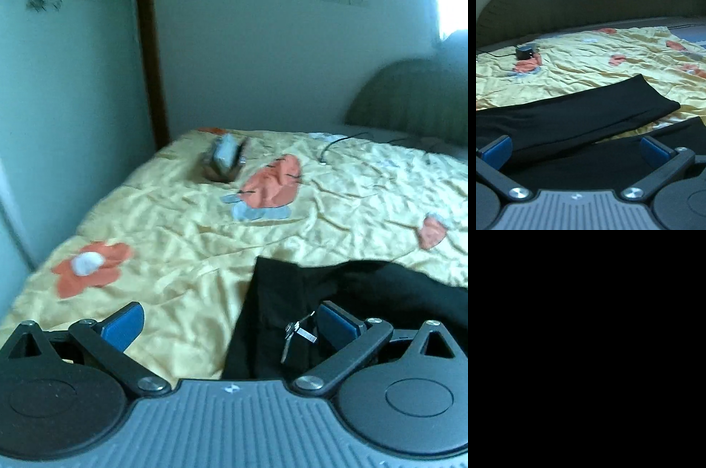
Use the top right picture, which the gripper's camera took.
Depth-wise, the spot at column 652, row 102 or the yellow floral bedspread seen at column 635, row 60: which comes first?
1) the spot at column 652, row 102
2) the yellow floral bedspread seen at column 635, row 60
Answer:
1
Depth-wise, the spot at column 497, row 129 or the spot at column 593, row 19: which comes first?
1) the spot at column 593, row 19
2) the spot at column 497, row 129
Answer:
2
Depth-wise, the spot at column 687, row 32 or the spot at column 534, row 71: which comes first?
1) the spot at column 687, row 32
2) the spot at column 534, row 71
Answer:
2
Depth-wise, the spot at column 619, row 65 or the spot at column 671, row 29: which comes first?
1) the spot at column 619, row 65
2) the spot at column 671, row 29
Answer:
1
Let me check the distance from the yellow floral bedspread seen at column 635, row 60 to the spot at column 671, row 29.
1) 162 cm
2) 74 cm
Answer:
2
